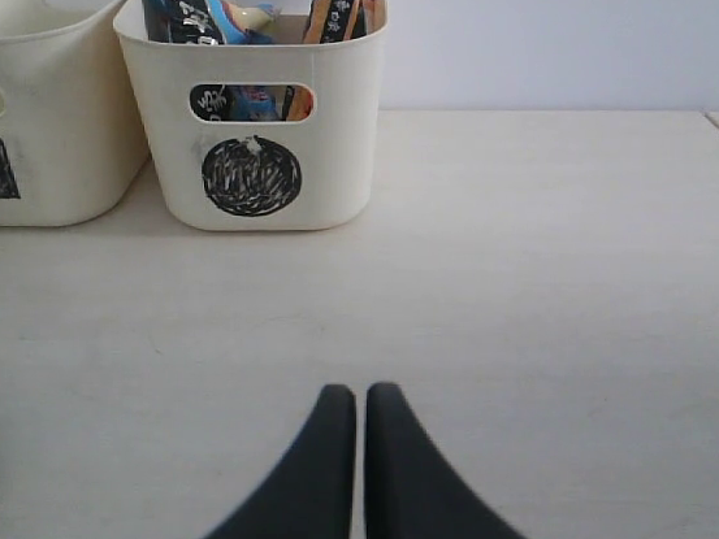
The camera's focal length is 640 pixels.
The spot at [567, 66] — depth (meters)? Round it. Reply in plain English.
Answer:
About 0.63m.
Verify: the spot at [3, 177] has smaller depth from the camera than the spot at [584, 170].
Answer:
yes
How long would a straight line from the spot at [3, 177] to the spot at [64, 186] be (meters)? Round it. Reply in plain English.
Answer:
About 0.04m, straight-line.
